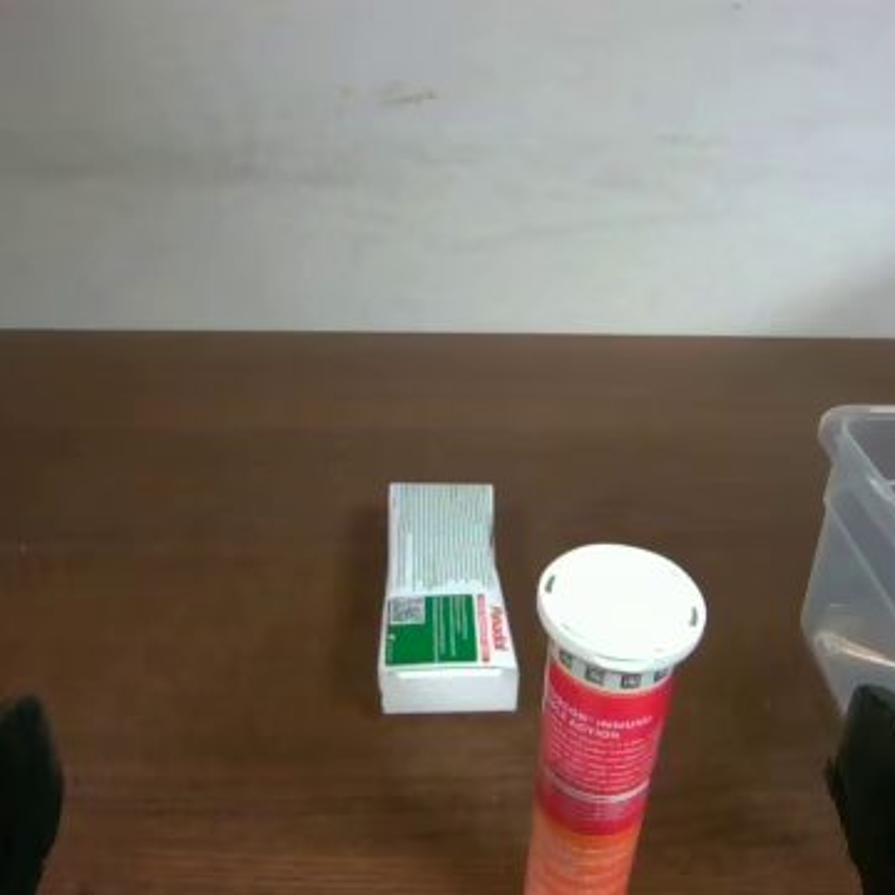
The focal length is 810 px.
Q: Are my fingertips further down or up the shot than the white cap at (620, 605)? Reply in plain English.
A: In the shot, the fingertips appear further down.
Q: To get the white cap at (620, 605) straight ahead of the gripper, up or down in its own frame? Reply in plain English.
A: To aim directly at the white cap at (620, 605), the end effector must shift, in its own frame, down.
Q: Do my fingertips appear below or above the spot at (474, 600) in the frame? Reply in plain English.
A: The fingertips appear below the spot at (474, 600) in the frame.
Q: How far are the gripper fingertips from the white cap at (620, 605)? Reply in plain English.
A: Measured from the fingertips, the white cap at (620, 605) is 75 mm away.
